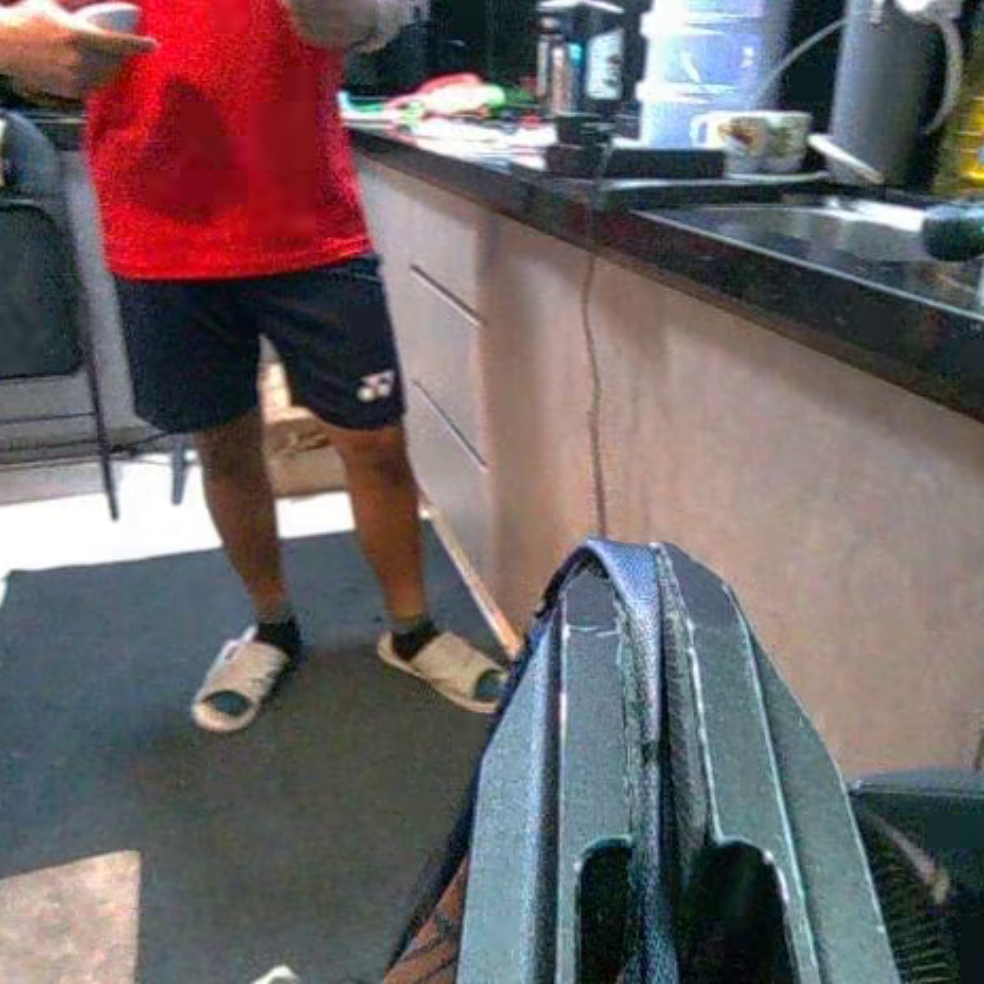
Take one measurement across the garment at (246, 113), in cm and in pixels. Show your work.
Actual span ≈ 28.6 cm
Edges: (87, 128), (337, 105)
Apparent span = sqrt((337 - 87)^2 + (128 - 105)^2) = 251 px
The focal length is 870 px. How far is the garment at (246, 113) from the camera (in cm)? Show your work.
Depth = focal length * actual span / apparent span = 870 * 28.6 / 251 = 99.1 cm
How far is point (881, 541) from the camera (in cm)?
63.5
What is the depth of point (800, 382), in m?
0.701
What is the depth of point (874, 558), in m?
0.644
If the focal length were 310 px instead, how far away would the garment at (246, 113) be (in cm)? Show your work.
Depth = focal length * actual span / apparent span = 310 * 28.6 / 251 = 35.3 cm
